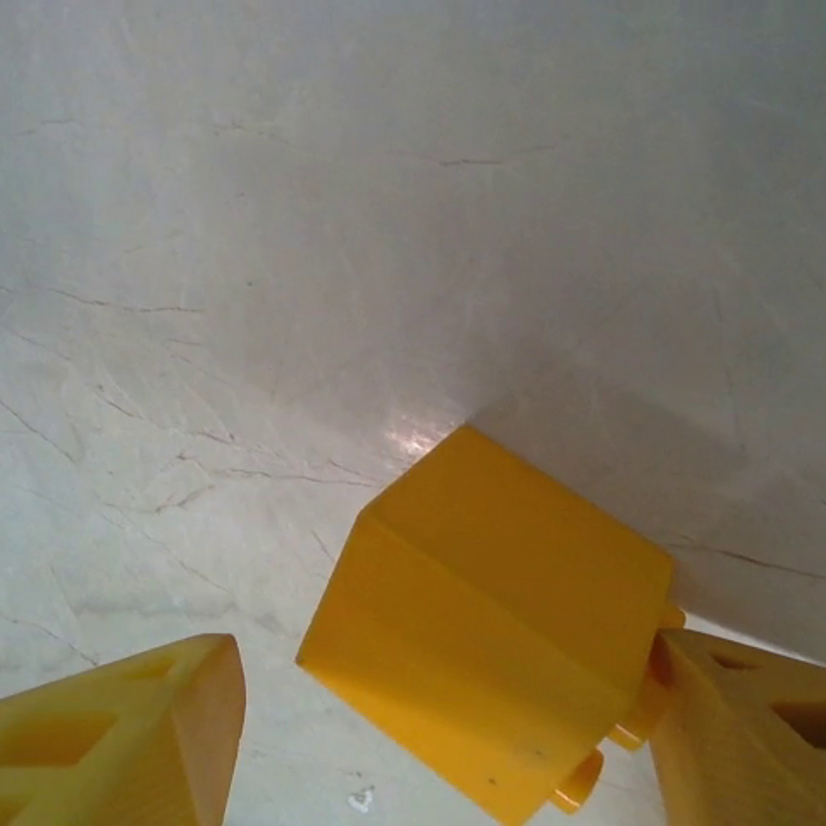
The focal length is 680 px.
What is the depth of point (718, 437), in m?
0.091
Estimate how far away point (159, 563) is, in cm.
16.0
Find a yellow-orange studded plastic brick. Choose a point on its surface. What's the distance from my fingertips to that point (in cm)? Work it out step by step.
Where the fingertips would meet: at (439, 670), depth: about 9.3 cm
Yellow-orange studded plastic brick: at (493, 611), depth: about 8.0 cm
Forward = object depth - fingertip depth = 8.0 - 9.3 = -1.3 cm
Right of the fingertips: about 0.6 cm
Down from the fingertips: about -1.2 cm
Straight-line distance = sqrt(forward^2 + right^2 + down^2) = sqrt((-1.3)^2 + 0.6^2 + (-1.2)^2) = 1.9 cm
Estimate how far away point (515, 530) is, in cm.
9.1
